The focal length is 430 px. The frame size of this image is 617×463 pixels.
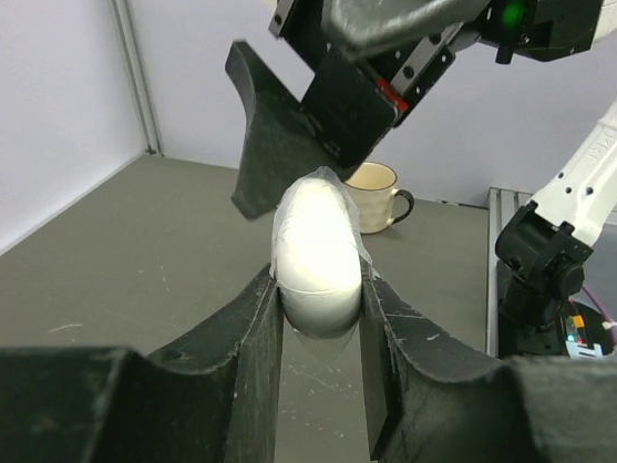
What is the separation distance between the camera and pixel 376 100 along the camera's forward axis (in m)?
0.21

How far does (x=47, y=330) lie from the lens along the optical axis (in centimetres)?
54.8

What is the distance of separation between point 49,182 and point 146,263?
0.28 metres

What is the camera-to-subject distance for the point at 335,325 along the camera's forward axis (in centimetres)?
12.0

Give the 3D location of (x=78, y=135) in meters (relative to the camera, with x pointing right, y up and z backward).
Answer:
(-0.425, 0.177, -0.799)

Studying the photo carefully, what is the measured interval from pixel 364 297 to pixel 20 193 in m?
0.77

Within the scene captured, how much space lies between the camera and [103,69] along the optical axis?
2.704 feet

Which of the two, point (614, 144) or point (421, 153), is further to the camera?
point (421, 153)

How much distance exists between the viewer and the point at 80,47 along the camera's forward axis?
766mm

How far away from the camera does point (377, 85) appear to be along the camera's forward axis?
204 millimetres

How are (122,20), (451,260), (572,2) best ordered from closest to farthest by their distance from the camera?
(572,2), (451,260), (122,20)

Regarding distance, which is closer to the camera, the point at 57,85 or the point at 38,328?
the point at 38,328

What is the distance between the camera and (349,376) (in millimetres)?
486

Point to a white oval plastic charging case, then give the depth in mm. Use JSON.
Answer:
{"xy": [316, 243], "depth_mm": 119}

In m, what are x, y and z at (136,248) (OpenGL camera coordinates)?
(-0.266, -0.026, -0.678)

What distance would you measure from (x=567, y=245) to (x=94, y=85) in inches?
32.30

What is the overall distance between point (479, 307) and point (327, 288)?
50.8 centimetres

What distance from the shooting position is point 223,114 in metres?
0.90
